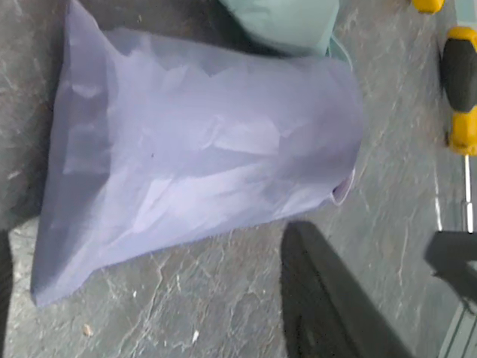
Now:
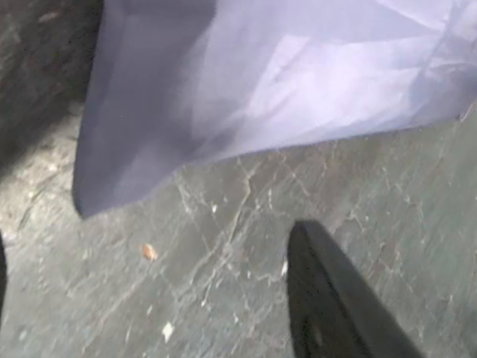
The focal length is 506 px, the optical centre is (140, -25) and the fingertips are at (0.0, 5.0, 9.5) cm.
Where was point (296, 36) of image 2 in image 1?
[162, 180]
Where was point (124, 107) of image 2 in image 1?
[59, 234]
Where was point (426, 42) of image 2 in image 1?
[265, 164]
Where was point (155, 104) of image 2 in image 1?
[77, 232]
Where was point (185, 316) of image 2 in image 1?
out of view
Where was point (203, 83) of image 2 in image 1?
[104, 217]
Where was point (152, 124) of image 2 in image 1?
[76, 244]
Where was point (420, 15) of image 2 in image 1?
[255, 149]
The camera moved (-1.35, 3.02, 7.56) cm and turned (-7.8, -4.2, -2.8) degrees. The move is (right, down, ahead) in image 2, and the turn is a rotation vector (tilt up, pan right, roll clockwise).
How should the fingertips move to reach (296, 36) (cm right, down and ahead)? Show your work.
In image 1: (162, 180)
Lens distortion: small
Without the rotation = (162, 180) rotated by (7.8, 4.2, 2.8) degrees = (190, 106)
Shift in x = 190 − 296 = -106 px
Pixels from centre = 190 − 140 = 50 px
Depth = (focal length × move right − pixels from centre × move ahead) / shift = (506 × (-1.35) − 50 × 7.56) / (-106) = (-683.1 − 378) / (-106) = -1061.1 / (-106) = 10.0 cm
Right of the camera = (x − centre x) × depth / focal length = (296 − 140) × 10.0 / 506 = 3.1 cm
Down from the camera = (y − centre y) × depth / focal length = (36 − (-25)) × 10.0 / 506 = 1.2 cm
From the fingertips = (right, down, depth) − fingertips = (3.1, 1.2, 10.0) − (0.0, 5.0, 9.5) = (3.1, -3.8, 0.5) cm
Between the fingers? no
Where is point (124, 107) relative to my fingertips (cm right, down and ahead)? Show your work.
In image 1: (59, 234)
Lens distortion: small, but non-square pixels can throw off triangulation
Estimated depth ≈ 9.5 cm
Right of the camera ≈ -0.3 cm
Down from the camera ≈ 2.3 cm
From the fingertips = (right, down, depth) − fingertips = (-0.3, 2.3, 9.5) − (0.0, 5.0, 9.5) = (-0.3, -2.7, 0.0) cm
Between the fingers? no
